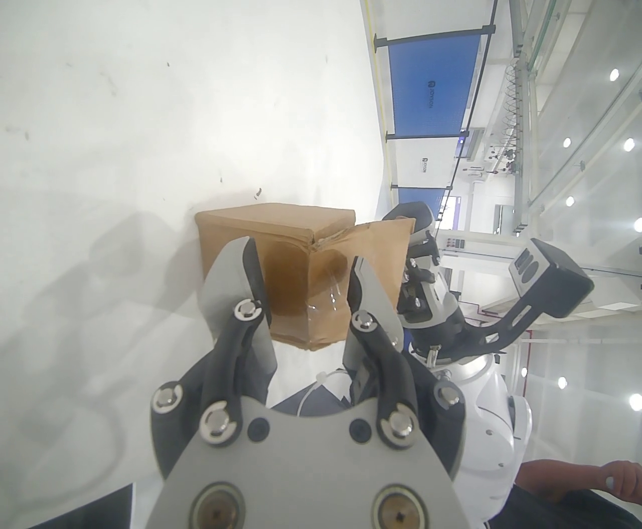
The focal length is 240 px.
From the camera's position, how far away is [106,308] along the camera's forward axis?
0.109m

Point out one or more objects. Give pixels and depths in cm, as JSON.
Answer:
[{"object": "carton", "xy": [281, 235], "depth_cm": 11.1}]

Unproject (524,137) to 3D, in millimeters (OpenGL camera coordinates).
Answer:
(5629, 3371, -5936)

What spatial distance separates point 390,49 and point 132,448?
146.01 inches

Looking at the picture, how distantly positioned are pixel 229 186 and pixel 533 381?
1094.4 cm

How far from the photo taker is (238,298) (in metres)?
0.083

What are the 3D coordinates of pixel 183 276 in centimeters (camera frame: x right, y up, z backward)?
(-7.9, -0.7, -14.6)

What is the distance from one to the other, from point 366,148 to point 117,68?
0.488m

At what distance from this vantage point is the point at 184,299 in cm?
14.9

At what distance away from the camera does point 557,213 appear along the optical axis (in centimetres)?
610.9

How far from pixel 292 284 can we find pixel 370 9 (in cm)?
344.8

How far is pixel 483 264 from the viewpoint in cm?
656.8

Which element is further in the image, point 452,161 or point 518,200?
point 518,200

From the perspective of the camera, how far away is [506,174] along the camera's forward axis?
658.0 centimetres

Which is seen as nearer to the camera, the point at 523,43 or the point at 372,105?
the point at 372,105

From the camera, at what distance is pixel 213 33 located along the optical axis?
0.136 m

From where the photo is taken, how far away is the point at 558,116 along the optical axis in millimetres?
5208

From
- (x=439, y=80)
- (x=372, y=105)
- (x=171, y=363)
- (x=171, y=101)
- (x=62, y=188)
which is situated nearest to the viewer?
(x=62, y=188)
